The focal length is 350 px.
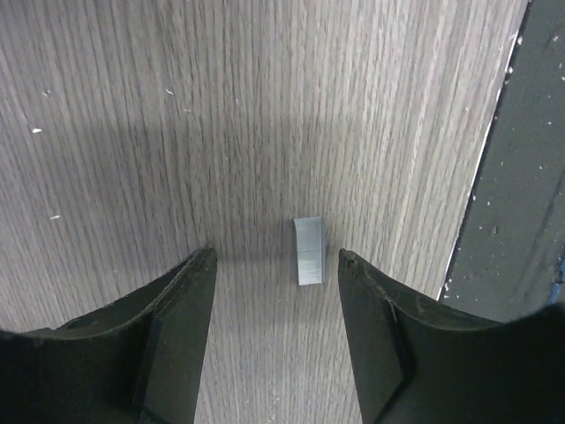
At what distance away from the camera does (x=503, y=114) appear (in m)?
0.136

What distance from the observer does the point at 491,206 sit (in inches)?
6.10

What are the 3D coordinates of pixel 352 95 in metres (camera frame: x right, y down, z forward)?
(0.026, -0.044, 0.128)

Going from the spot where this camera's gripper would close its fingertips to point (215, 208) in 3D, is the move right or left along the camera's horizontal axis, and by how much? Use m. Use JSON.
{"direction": "left", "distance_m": 0.024}

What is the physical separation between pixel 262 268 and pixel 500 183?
0.365ft

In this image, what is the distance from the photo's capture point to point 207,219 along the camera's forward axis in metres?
0.144

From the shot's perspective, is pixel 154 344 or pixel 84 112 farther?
pixel 84 112

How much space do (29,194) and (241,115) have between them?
3.45 inches

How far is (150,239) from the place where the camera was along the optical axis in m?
0.146

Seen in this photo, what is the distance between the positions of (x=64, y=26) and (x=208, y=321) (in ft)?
0.366

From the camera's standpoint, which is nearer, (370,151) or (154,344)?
(154,344)

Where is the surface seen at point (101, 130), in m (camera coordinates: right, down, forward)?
(-0.066, -0.030, 0.124)

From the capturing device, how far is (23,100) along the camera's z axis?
0.385 feet

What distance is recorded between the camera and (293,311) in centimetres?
17.1

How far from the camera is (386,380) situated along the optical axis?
83mm

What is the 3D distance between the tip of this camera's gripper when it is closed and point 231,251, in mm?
20

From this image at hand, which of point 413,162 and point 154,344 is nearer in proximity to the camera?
point 154,344

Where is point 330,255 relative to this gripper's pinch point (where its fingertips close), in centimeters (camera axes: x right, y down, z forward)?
(2.5, 0.1, 0.9)

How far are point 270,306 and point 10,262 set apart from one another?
0.374 ft

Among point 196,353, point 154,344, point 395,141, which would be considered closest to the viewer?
point 154,344

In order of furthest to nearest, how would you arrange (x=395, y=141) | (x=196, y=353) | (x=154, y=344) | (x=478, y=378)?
1. (x=395, y=141)
2. (x=196, y=353)
3. (x=154, y=344)
4. (x=478, y=378)

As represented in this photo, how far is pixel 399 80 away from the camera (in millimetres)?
127

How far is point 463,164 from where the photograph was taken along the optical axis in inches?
5.69

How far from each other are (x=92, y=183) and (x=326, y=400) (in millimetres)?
174

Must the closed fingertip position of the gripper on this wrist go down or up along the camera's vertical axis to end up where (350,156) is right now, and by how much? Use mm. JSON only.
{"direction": "up", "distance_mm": 41}

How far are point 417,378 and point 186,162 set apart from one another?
4.13 inches

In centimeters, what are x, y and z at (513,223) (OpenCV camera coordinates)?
(10.7, 0.4, 16.0)
